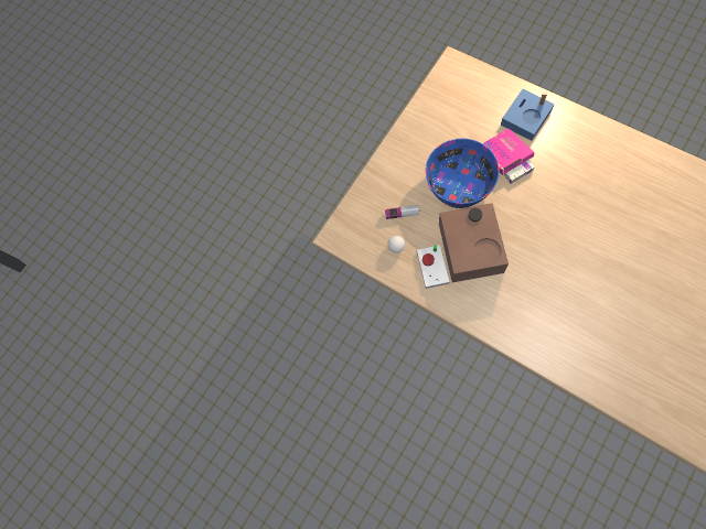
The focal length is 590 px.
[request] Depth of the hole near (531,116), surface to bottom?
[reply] 0.2 in
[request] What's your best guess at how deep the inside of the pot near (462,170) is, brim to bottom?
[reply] 2.4 in
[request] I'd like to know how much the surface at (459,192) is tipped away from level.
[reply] 0 deg
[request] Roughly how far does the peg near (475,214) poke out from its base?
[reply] 0.3 in
